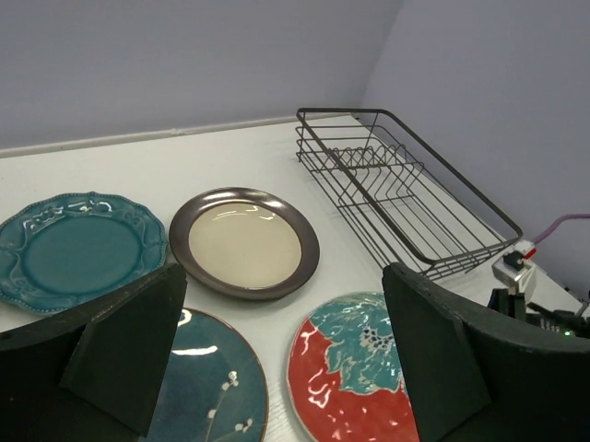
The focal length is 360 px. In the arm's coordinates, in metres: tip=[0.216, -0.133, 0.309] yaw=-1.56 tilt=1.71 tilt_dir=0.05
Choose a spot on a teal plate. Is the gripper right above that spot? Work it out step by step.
Teal plate: at (72, 248)
Where the gripper would land: below the picture
Offset right in the picture ≈ -0.221 m
Offset up in the picture ≈ 0.224 m
Picture right, in the arm's axes = (cos(yaw), sin(yaw)) = (cos(-1.56), sin(-1.56)) = (0.011, -1.000)
Picture up, in the arm's axes = (-sin(yaw), cos(yaw)) = (1.000, 0.011)
Move = offset right × picture right + offset up × picture up = -0.221 × (0.011, -1.000) + 0.224 × (1.000, 0.011) = (0.222, 0.223) m
New position = tip + move = (0.216, -0.133) + (0.222, 0.223) = (0.438, 0.090) m
Distance to move = √(0.222² + 0.223²) = 0.315 m
Lined up (within 0.02 m)? 0.315 ≥ 0.02, so no
